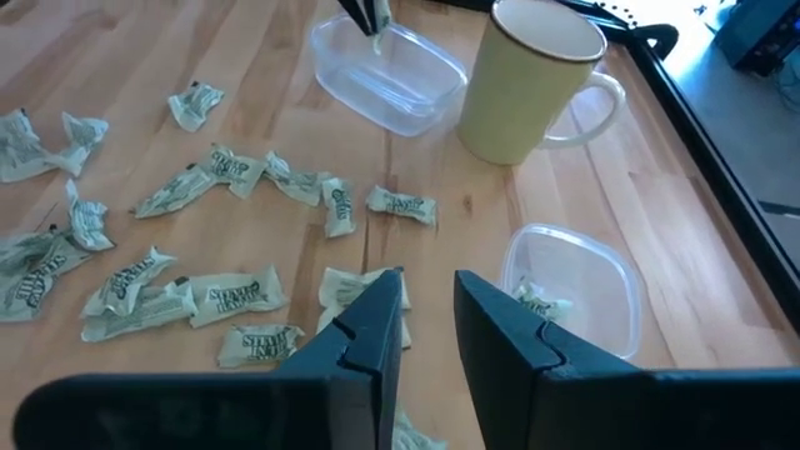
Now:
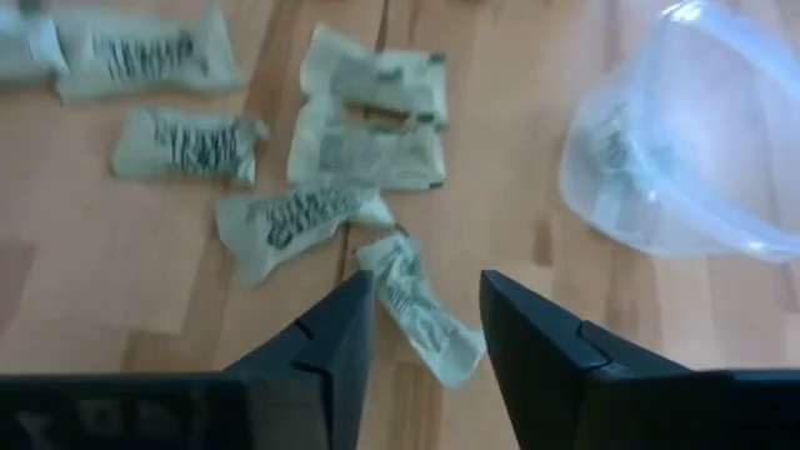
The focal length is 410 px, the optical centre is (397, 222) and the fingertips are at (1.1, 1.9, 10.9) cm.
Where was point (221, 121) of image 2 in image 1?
[276, 329]
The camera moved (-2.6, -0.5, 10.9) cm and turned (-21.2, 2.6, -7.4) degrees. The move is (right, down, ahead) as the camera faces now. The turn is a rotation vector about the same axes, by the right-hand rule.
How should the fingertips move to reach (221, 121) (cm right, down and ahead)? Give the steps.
Match in image 1: (276, 329)
Lens distortion: small
With the camera's turn undone = (276, 329) rotated by (21.2, -2.6, 7.4) degrees = (255, 158)
Disparity in y = 158 - 121 = 37 px
Pixels from centre = 158 - 222 = -64 px
Depth = (focal length * move down - pixels from centre * move ahead) / disparity = (410 * (-0.5) - (-64) * 10.9) / 37 = (-205 - (-697.6)) / 37 = 492.6 / 37 = 13.3 cm
Right of the camera = (x - centre x) * depth / focal length = (221 - 397) * 13.3 / 410 = -5.7 cm
Down from the camera = (y - centre y) * depth / focal length = (121 - 222) * 13.3 / 410 = -3.3 cm
From the fingertips = (right, down, depth) - fingertips = (-5.7, -3.3, 13.3) - (1.1, 1.9, 10.9) = (-6.8, -5.2, 2.4) cm
Between the fingers? no
